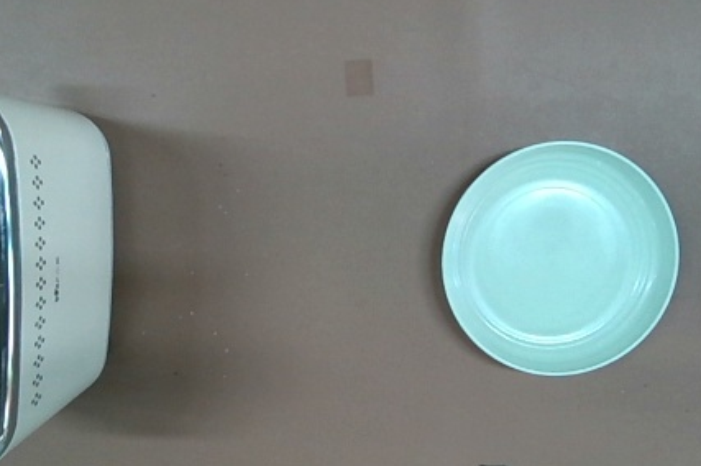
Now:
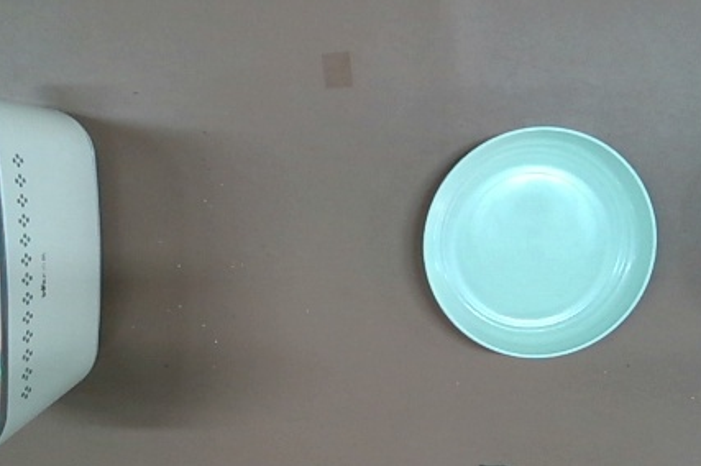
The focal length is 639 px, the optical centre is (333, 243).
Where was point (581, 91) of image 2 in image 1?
[606, 105]
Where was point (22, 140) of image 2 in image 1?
[39, 141]
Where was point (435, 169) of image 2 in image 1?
[456, 181]
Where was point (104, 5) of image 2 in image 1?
[124, 6]
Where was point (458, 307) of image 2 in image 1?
[475, 322]
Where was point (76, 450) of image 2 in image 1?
[83, 457]
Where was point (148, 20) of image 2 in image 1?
[168, 22]
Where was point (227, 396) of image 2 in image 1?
[237, 406]
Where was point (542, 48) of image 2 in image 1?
[567, 61]
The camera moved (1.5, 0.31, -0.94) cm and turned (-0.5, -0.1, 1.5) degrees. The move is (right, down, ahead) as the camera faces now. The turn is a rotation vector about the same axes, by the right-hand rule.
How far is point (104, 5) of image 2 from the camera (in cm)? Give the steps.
In image 1: (124, 6)
Lens distortion: small
With the camera's turn undone = (124, 6) rotated by (0.5, 0.1, -1.5) degrees = (118, 5)
Disparity in x = 118 − 104 = 14 px
Pixels from centre = 118 − 333 = -215 px
Depth = (focal length × move right − pixels from centre × move ahead) ÷ disparity = (639 × 1.5 − (-215) × (-0.94)) ÷ 14 = (958.5 − 202.1) ÷ 14 = 756.4 ÷ 14 = 54.0 cm
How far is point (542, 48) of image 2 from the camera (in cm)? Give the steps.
In image 1: (567, 61)
Lens distortion: small
With the camera's turn undone = (567, 61) rotated by (0.5, 0.1, -1.5) degrees = (564, 49)
Disparity in x = 564 − 542 = 22 px
Pixels from centre = 564 − 333 = 231 px
Depth = (focal length × move right − pixels from centre × move ahead) ÷ disparity = (639 × 1.5 − 231 × (-0.94)) ÷ 22 = (958.5 − (-217.14)) ÷ 22 = 1175.64 ÷ 22 = 53.4 cm
